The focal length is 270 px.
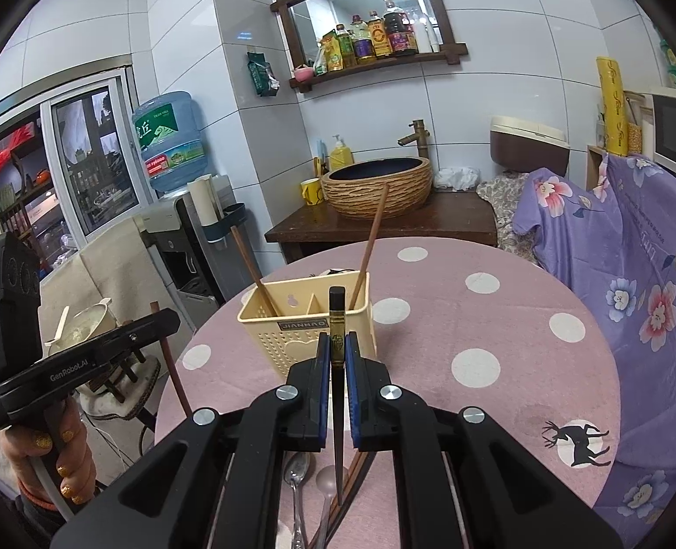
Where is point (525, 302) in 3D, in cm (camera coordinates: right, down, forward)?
(32.7, 5.0, 38.5)

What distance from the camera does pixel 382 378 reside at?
87mm

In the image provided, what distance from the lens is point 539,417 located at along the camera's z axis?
8.72 inches

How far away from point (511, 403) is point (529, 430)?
4.7cm

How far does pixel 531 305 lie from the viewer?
377 mm

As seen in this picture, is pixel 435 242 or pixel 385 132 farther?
pixel 385 132

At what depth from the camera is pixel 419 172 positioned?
0.754m

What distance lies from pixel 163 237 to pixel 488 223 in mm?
1166

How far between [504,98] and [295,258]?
105.4 cm

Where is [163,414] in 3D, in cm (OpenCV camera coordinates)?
(-30.2, 24.4, 34.7)

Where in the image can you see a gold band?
(337,331)

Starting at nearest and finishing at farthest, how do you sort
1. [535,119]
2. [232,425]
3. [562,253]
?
[232,425]
[562,253]
[535,119]

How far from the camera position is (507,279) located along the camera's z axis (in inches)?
17.77

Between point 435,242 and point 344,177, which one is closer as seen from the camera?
point 435,242

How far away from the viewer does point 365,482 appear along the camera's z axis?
0.227 metres

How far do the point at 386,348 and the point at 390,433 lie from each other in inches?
13.55

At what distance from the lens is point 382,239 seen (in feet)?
2.342

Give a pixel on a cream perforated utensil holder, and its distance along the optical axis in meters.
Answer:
(292, 340), 0.281 meters

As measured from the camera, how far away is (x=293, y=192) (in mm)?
1119
